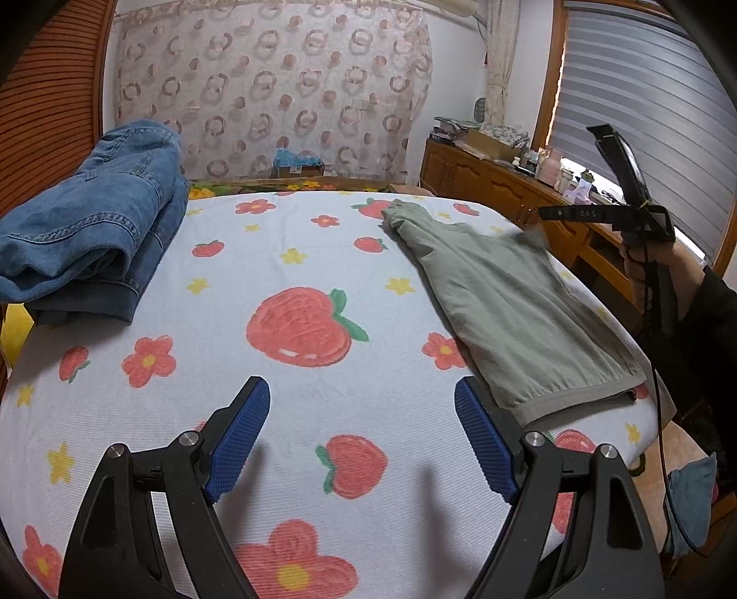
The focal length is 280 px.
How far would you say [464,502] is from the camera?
0.112m

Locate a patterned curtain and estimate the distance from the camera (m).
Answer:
(276, 92), 1.451 m

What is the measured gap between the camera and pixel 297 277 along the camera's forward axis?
0.232 meters

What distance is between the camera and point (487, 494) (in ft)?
0.378

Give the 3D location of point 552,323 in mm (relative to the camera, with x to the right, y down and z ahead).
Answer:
(176, 13, 218)

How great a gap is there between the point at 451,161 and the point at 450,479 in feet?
6.819

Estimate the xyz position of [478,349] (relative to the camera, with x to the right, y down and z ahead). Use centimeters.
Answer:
(8.1, 2.8, 18.2)

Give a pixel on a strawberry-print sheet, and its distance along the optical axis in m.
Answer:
(295, 258), 0.254 m

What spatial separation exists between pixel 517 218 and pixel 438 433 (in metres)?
1.556

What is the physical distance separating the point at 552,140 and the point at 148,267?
2198 millimetres

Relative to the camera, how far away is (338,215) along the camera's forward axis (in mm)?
338

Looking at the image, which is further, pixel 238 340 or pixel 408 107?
pixel 408 107

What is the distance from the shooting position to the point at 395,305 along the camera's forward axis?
0.224 m

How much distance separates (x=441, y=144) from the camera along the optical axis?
5.971 ft

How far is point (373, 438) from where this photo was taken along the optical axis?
0.137 meters

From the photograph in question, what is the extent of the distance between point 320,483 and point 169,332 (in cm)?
14.1

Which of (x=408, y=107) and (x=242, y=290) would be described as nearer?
(x=242, y=290)

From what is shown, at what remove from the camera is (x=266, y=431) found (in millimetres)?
131

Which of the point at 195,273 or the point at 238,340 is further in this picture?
the point at 195,273
